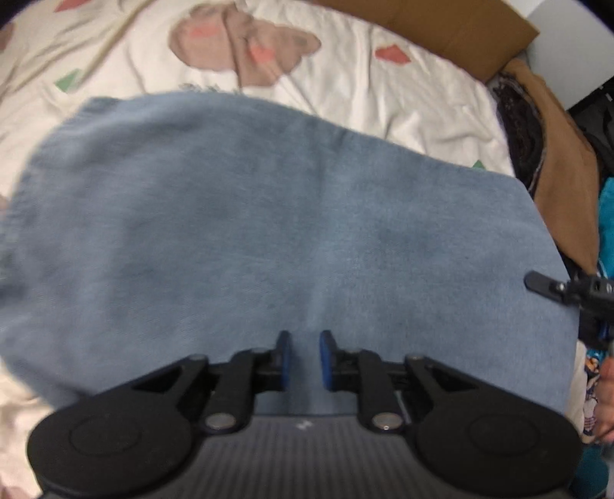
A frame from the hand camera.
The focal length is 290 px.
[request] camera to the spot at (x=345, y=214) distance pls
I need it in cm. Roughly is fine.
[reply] about 21 centimetres
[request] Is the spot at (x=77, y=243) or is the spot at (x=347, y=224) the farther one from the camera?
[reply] the spot at (x=347, y=224)
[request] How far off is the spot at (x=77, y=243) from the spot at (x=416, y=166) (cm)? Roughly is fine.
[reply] about 27 centimetres
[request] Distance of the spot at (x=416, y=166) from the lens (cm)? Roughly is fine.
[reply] about 23 centimetres
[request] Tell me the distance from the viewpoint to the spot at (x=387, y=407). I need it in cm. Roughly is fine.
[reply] about 6 centimetres
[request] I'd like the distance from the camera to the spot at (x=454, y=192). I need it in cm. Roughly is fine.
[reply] about 24 centimetres
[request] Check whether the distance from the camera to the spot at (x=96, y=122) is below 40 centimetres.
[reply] yep
